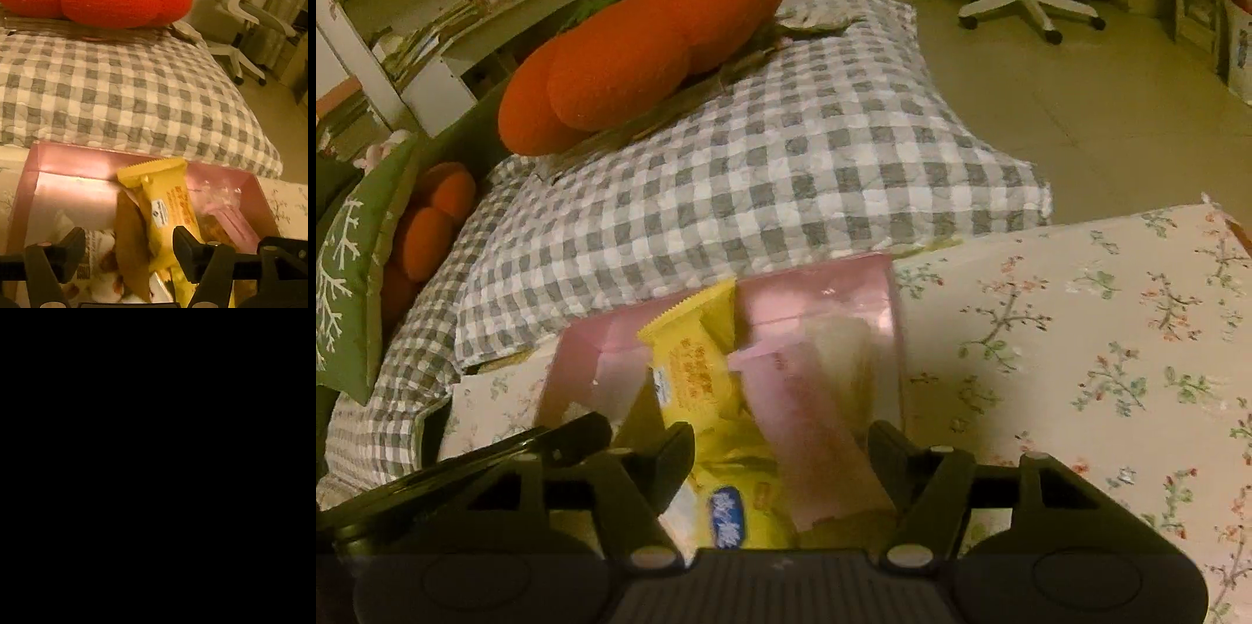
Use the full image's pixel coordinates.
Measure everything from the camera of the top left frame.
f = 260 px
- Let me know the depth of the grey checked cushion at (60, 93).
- 0.276 m
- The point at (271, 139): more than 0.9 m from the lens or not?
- Yes
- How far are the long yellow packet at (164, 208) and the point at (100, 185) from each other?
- 0.089 m
